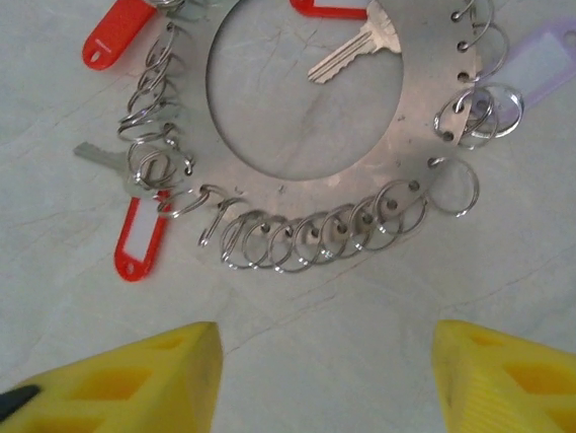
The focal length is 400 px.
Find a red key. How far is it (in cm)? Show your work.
Pixel: (132, 12)
Edge pixels: (88, 66), (141, 0)
Size in the image = √((141 − 88)² + (66 − 0)²) = 85 px
Physical size ≈ 3.9 cm
Depth = focal length × physical size / size in the image = 400 × 3.9 / 85 = 18.4 cm
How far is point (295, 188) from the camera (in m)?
0.173
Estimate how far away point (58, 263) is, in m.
0.202
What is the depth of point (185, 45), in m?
0.182
